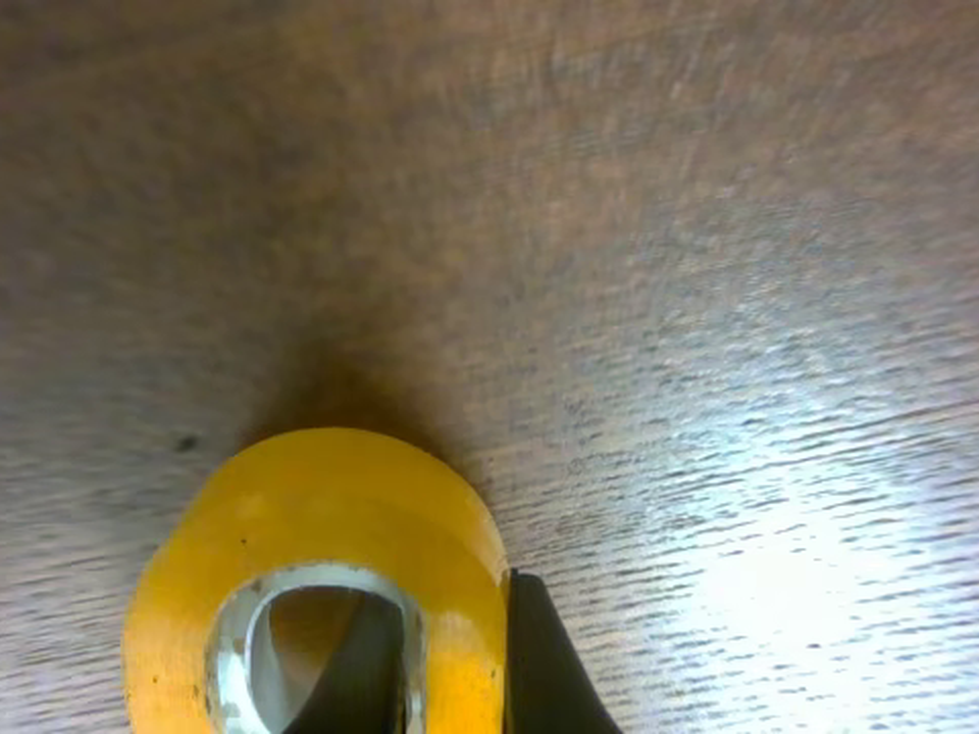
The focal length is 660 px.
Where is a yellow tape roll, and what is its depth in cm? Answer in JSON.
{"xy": [329, 500], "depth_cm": 7.8}
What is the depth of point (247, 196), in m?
0.086
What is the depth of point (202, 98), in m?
0.082
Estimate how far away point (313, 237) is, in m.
0.088
